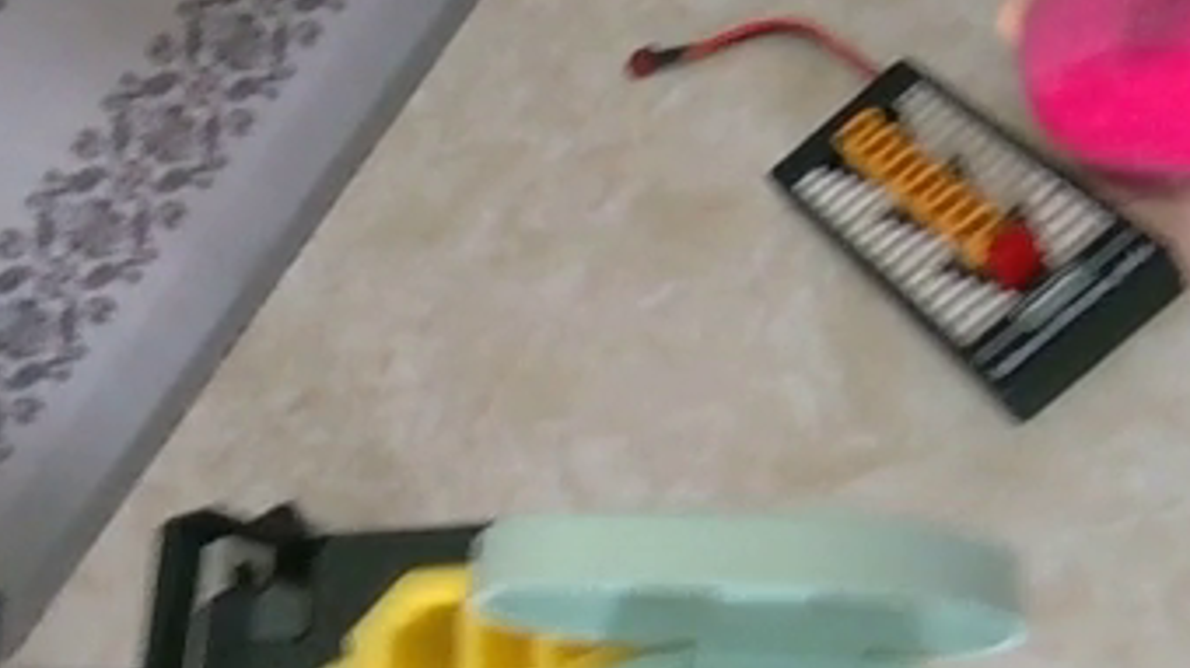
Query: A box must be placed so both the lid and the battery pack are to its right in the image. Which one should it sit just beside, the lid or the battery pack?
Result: the lid
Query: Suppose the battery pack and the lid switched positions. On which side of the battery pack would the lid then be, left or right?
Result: right
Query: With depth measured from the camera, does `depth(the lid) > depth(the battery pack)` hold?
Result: no
